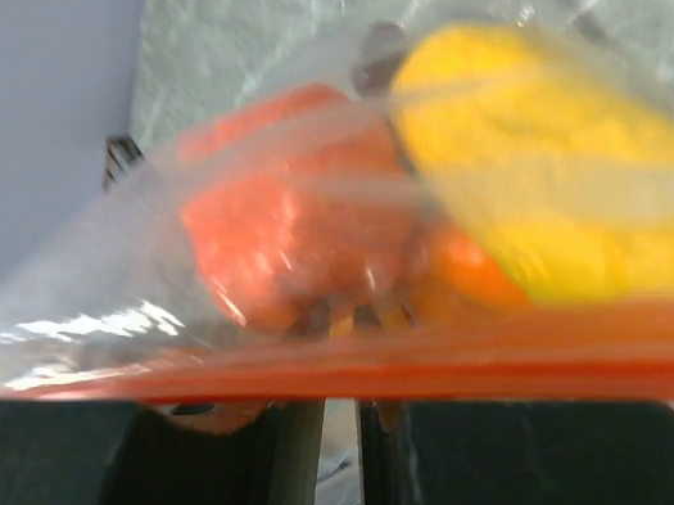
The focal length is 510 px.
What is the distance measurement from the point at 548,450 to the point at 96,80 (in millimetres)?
603

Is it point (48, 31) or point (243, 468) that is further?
point (48, 31)

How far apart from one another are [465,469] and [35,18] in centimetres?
56.4

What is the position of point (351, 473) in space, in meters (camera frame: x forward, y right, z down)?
(0.401, 0.011, 0.176)

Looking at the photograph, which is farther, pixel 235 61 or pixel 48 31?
pixel 48 31

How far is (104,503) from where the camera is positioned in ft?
0.105

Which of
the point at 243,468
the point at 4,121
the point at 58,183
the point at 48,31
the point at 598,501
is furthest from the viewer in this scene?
the point at 58,183

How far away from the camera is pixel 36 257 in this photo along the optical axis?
63.6 centimetres

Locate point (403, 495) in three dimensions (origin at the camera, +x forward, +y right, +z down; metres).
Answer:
(0.041, 0.005, 0.020)

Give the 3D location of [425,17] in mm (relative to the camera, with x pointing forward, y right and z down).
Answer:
(254, 45, -120)

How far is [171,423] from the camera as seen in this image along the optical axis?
1.63 inches

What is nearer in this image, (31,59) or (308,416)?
(308,416)

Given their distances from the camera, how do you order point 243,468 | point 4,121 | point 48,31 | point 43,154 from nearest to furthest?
1. point 243,468
2. point 48,31
3. point 4,121
4. point 43,154

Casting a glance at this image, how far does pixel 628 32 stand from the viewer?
18.9 cm

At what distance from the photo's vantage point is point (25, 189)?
0.577 metres

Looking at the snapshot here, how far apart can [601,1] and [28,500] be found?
0.234 metres

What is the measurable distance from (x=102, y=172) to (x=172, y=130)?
0.600ft

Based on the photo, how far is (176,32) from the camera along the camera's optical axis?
1.459 ft

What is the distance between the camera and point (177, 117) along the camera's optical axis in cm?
47.9

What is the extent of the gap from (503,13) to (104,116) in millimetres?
485

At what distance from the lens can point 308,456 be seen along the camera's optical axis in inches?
4.15

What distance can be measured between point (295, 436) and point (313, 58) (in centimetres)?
28.2

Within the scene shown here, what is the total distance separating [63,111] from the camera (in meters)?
0.539
